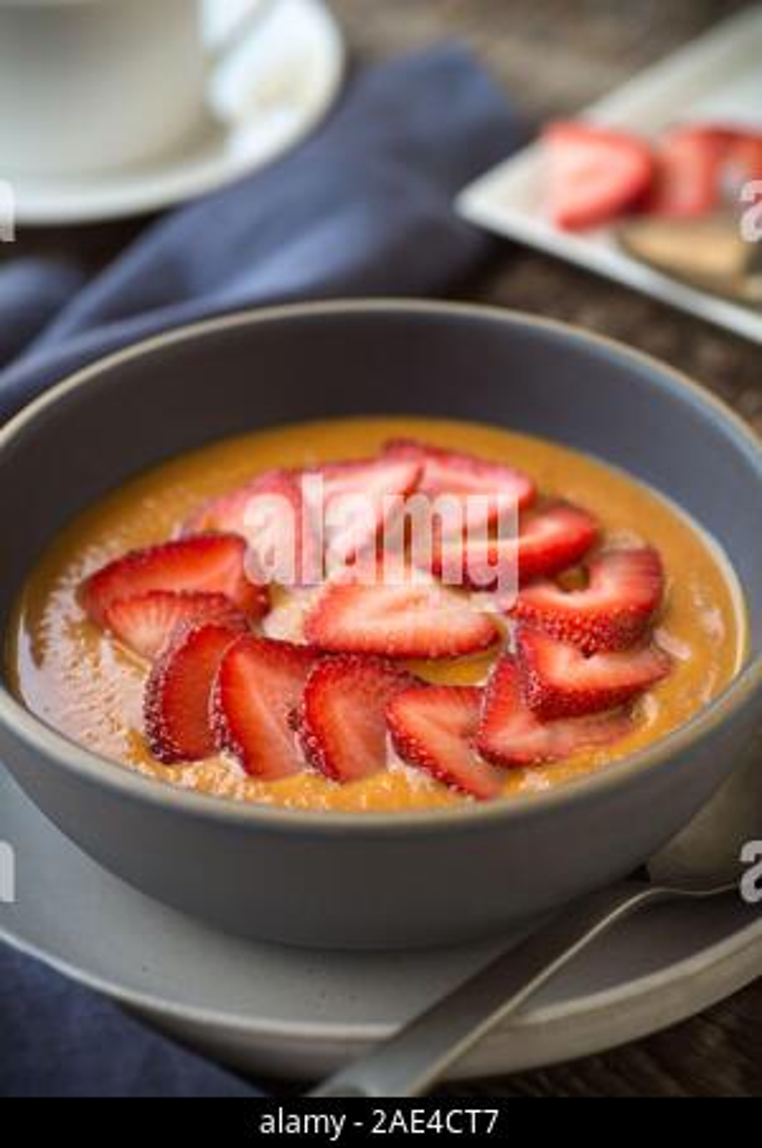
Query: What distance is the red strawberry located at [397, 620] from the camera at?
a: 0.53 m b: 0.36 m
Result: a: 0.53 m
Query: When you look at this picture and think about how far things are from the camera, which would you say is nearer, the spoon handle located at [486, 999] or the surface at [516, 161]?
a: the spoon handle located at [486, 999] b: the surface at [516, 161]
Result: a: the spoon handle located at [486, 999]
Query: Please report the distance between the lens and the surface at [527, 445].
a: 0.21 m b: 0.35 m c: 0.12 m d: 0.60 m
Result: d: 0.60 m
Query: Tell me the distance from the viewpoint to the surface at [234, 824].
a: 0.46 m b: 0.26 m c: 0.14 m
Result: a: 0.46 m
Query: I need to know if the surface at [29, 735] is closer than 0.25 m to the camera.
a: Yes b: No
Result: b: No
